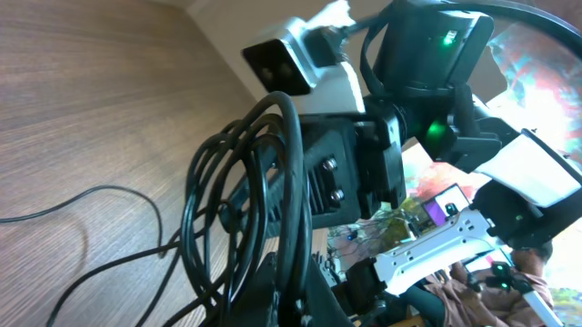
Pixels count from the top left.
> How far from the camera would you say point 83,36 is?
469 millimeters.
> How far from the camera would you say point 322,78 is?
174 millimeters.
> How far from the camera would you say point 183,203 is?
453 millimeters.
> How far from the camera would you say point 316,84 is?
173 millimeters.
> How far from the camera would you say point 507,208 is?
415 millimeters.
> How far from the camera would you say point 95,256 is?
306 millimeters.
